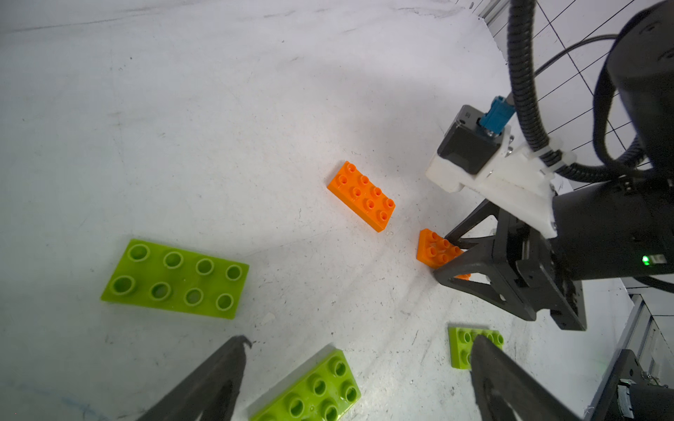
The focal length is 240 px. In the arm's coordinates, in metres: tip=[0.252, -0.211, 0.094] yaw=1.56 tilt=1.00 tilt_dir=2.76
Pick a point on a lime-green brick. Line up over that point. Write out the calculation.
Lime-green brick: at (309, 390)
Where the gripper would land: (288, 337)
Gap right in the picture ≈ 0.013 m
Gap up in the picture ≈ -0.028 m
Picture right, in the arm's axes = (cos(yaw), sin(yaw)) = (cos(1.56), sin(1.56)) = (0.011, 1.000)
Picture up, in the arm's axes = (-sin(yaw), cos(yaw)) = (-1.000, 0.011)
Move = gap right × picture right + gap up × picture up = 0.013 × (0.011, 1.000) + (-0.028) × (-1.000, 0.011) = (0.028, 0.013) m
New position = tip + move = (0.252, -0.211) + (0.028, 0.013) = (0.280, -0.198) m
Distance to move = √(0.028² + 0.013²) = 0.031 m
Lined up before the move (within 0.02 m)? 0.031 ≥ 0.02, so no
